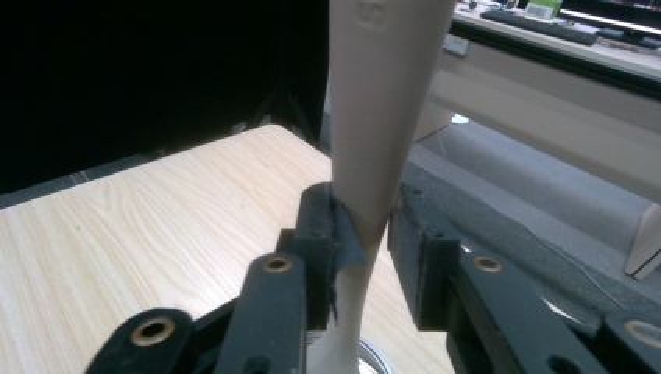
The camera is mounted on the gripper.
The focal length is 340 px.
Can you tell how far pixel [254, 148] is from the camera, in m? 0.64 meters
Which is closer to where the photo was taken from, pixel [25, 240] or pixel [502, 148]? pixel [25, 240]
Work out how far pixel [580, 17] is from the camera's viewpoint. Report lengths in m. 1.37 meters
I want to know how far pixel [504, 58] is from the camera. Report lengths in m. 1.35 meters
